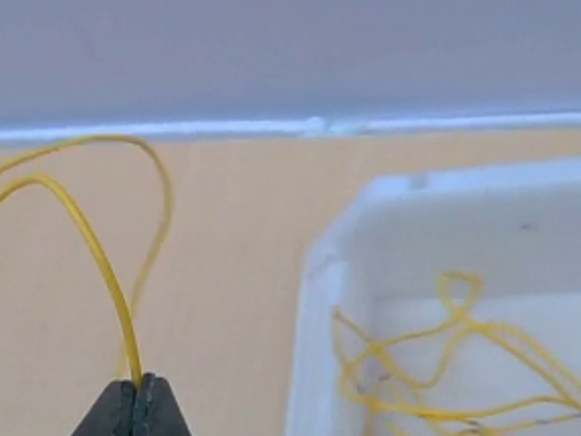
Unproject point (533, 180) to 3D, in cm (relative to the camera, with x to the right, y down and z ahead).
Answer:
(7.9, -1.2, 28.0)

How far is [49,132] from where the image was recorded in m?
0.49

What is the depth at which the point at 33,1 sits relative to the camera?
1.303 feet

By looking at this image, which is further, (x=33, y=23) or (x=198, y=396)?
(x=33, y=23)

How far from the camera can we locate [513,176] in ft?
0.93

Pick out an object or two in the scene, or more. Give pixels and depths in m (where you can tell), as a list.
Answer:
- white bin (325, 332): 0.311 m
- thin yellow cable (95, 251)

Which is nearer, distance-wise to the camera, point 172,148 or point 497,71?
point 497,71

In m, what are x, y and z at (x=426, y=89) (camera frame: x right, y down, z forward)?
(0.063, -0.060, 0.398)

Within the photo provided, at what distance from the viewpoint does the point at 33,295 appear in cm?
42.8

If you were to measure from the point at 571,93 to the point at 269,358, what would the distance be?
0.18m

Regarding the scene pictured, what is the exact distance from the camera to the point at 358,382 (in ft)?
1.02

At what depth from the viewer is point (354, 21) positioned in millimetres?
371

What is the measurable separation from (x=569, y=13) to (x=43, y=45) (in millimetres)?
256

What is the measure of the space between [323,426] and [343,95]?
0.19 metres

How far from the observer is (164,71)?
0.43m

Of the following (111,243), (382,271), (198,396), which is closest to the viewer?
(382,271)

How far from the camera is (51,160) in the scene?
18.93 inches

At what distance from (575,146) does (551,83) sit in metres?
0.03
